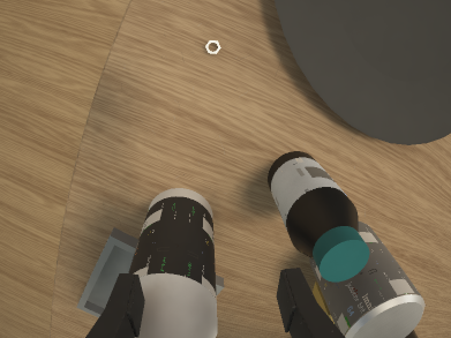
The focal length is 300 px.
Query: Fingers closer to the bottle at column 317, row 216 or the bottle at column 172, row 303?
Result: bottle at column 172, row 303
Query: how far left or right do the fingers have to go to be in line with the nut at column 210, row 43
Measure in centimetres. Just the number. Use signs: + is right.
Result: 0.4
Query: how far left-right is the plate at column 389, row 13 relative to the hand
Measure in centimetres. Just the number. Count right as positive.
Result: 14.7
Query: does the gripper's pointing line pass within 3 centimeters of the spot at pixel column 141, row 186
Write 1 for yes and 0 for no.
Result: 0
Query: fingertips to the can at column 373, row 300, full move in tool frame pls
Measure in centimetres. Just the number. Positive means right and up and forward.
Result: [11.6, -5.3, 2.1]
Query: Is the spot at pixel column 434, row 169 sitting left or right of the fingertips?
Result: right
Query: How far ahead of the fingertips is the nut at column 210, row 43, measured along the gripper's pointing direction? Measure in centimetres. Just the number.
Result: 12.5
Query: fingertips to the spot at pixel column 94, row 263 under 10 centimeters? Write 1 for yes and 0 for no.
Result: 0
